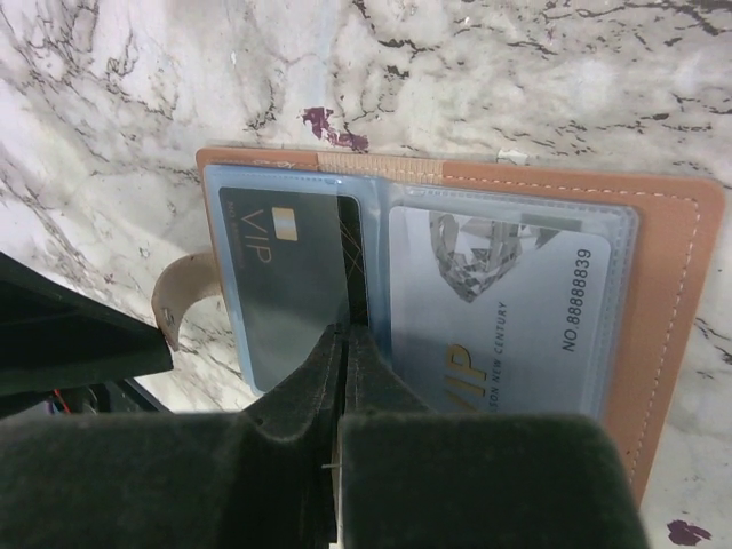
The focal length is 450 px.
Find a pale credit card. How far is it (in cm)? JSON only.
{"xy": [496, 300], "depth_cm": 11.3}
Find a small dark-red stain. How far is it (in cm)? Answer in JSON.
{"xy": [316, 114], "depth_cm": 13.6}
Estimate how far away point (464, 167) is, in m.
0.11
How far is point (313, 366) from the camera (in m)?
0.10
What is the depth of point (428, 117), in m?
0.12
